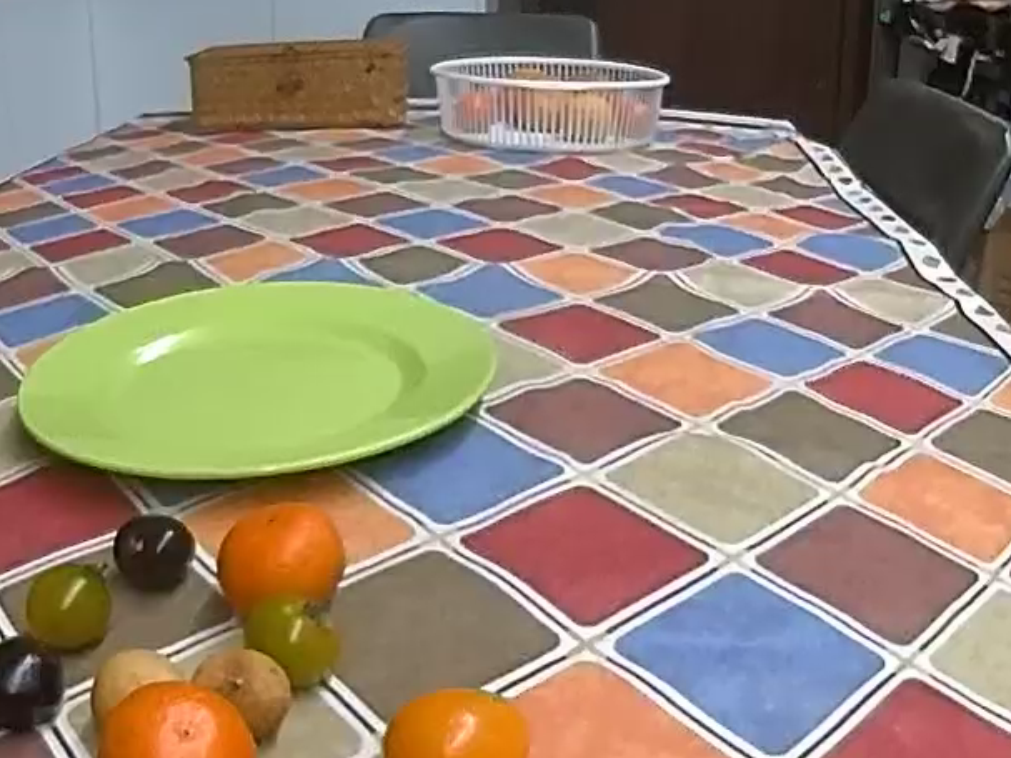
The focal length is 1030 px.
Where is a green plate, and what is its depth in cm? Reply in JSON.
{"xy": [239, 377], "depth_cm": 48.0}
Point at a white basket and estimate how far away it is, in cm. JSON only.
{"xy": [488, 99], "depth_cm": 97.6}
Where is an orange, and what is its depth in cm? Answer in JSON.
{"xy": [174, 753], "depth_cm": 23.4}
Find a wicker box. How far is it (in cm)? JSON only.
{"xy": [239, 84], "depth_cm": 110.2}
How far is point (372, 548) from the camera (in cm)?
36.0
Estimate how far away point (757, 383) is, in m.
0.48
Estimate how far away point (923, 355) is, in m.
0.52
